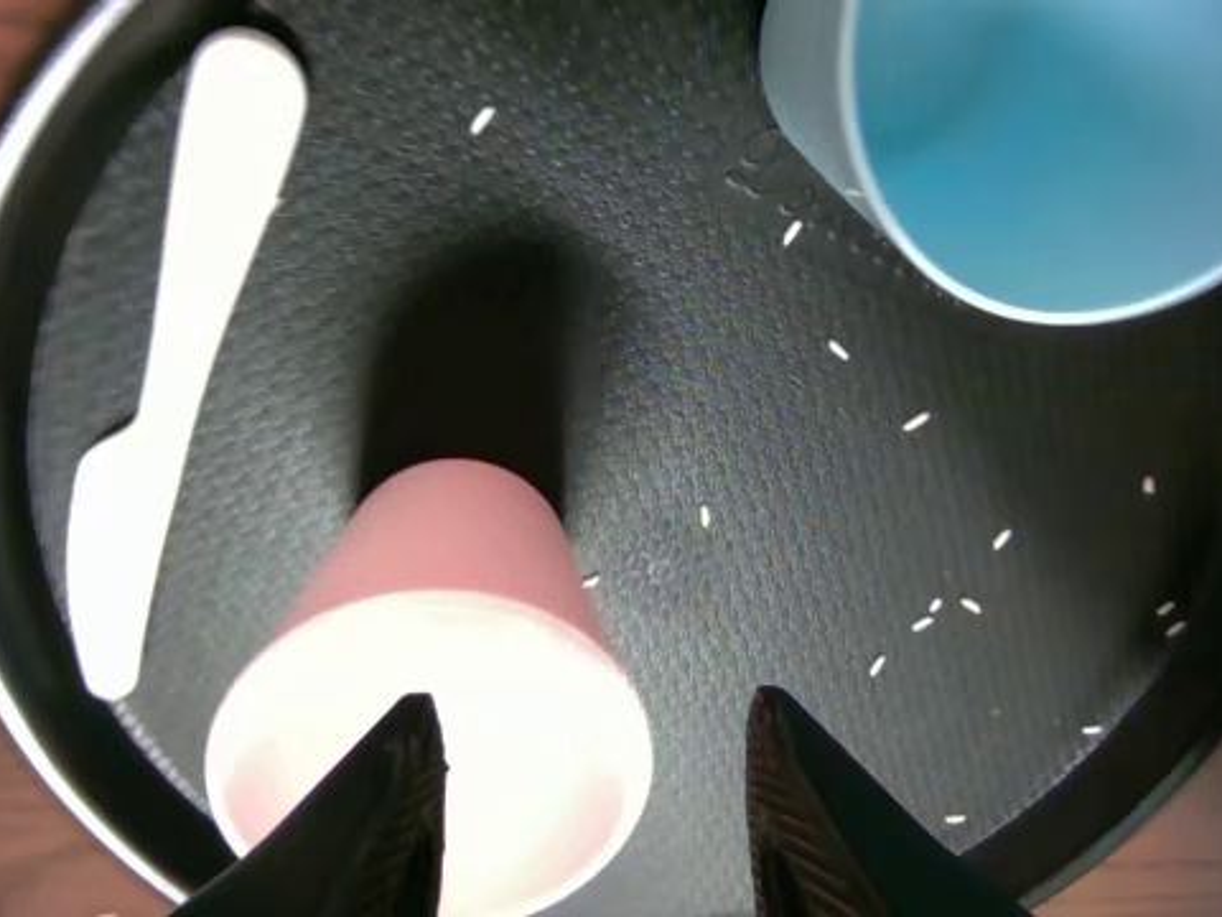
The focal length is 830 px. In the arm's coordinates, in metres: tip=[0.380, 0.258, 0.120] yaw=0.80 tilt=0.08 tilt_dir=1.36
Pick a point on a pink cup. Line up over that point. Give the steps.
Pink cup: pixel (444, 610)
Going straight down, the gripper lands at: (561, 409)
Offset right in the picture ~ -0.021 m
Offset up in the picture ~ -0.007 m
Picture right, in the arm's axes = (cos(yaw), sin(yaw)) = (cos(0.80), sin(0.80)) = (0.697, 0.717)
Picture up, in the arm's axes = (-sin(yaw), cos(yaw)) = (-0.717, 0.697)
Move = offset right * picture right + offset up * picture up = -0.021 * (0.697, 0.717) + (-0.007) * (-0.717, 0.697) = (-0.010, -0.020) m
New position = tip + move = (0.380, 0.258) + (-0.010, -0.020) = (0.370, 0.238) m
Distance to move = sqrt((-0.010)**2 + (-0.020)**2) = 0.022 m
Lined up before moving (within 0.02 m)? 0.022 >= 0.02, so no
